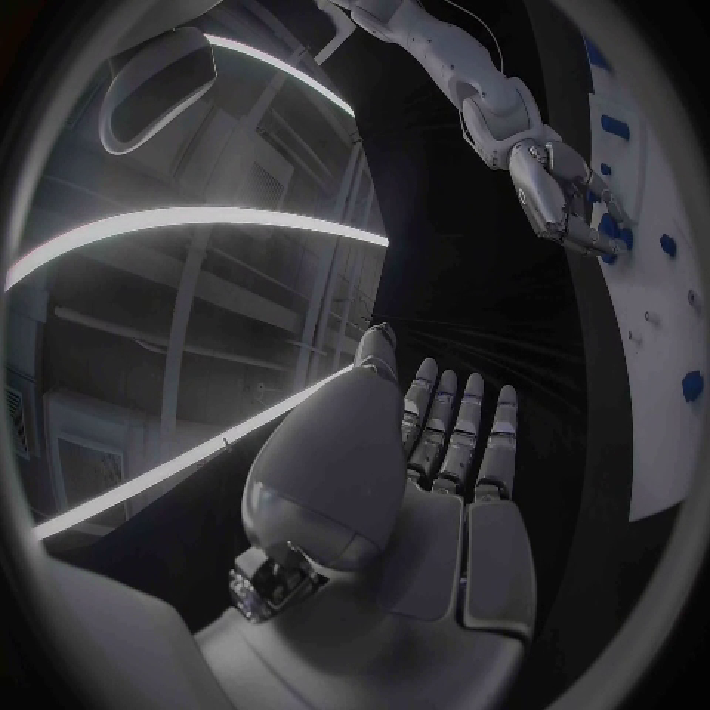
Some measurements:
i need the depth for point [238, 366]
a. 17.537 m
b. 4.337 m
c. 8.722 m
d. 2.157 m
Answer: d.
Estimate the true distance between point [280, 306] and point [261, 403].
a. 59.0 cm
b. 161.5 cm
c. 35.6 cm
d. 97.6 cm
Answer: d.
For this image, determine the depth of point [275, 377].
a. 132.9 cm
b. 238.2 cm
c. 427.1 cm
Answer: b.
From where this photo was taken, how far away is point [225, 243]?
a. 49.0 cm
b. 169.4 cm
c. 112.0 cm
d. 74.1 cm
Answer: b.
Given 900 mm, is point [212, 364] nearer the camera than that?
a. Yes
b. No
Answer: b.
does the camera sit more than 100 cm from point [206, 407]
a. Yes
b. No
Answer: a.
